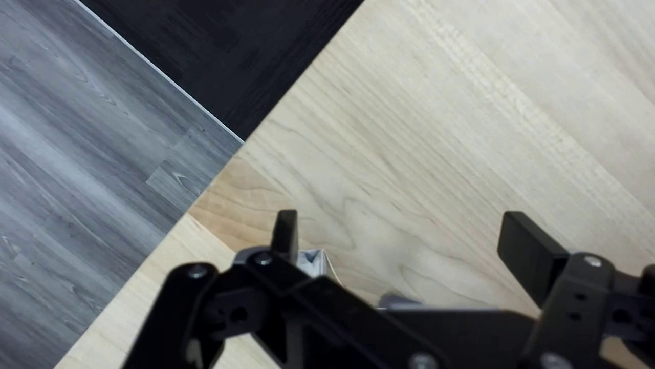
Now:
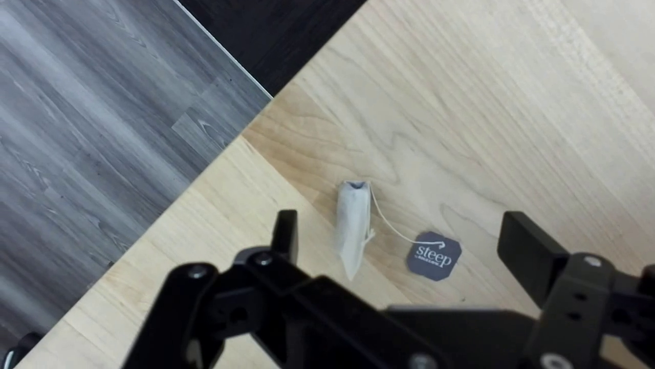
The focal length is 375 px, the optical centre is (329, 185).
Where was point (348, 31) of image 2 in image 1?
[287, 102]
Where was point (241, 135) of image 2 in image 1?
[188, 213]
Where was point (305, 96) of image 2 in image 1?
[250, 169]
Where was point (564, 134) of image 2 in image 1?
[512, 185]
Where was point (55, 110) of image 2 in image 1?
[23, 174]
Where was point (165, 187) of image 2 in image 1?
[142, 243]
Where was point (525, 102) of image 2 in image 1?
[470, 158]
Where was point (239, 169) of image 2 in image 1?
[188, 248]
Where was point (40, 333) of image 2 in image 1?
out of view
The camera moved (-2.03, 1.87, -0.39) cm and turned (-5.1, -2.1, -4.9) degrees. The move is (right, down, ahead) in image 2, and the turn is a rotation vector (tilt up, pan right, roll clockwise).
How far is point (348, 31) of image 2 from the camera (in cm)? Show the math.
Match in image 1: (287, 102)
Lens distortion: small
Without the rotation = (287, 102) rotated by (5.1, 2.1, 4.9) degrees = (309, 64)
Parallax in x = 309 − 348 = -39 px
Pixels from centre = 309 − 329 = -20 px
Depth = (focal length × move right − pixels from centre × move ahead) ÷ parallax = (375 × (-2.03) − (-20) × (-0.39)) ÷ (-39) = (-761.25 − 7.8) ÷ (-39) = -769.05 ÷ (-39) = 19.7 cm
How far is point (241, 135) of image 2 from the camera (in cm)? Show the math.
Match in image 1: (188, 213)
Lens distortion: small
Without the rotation = (188, 213) rotated by (5.1, 2.1, 4.9) degrees = (203, 168)
Parallax in x = 203 − 241 = -38 px
Pixels from centre = 203 − 329 = -126 px
Depth = (focal length × move right − pixels from centre × move ahead) ÷ parallax = (375 × (-2.03) − (-126) × (-0.39)) ÷ (-38) = (-761.25 − 49.14) ÷ (-38) = -810.39 ÷ (-38) = 21.3 cm
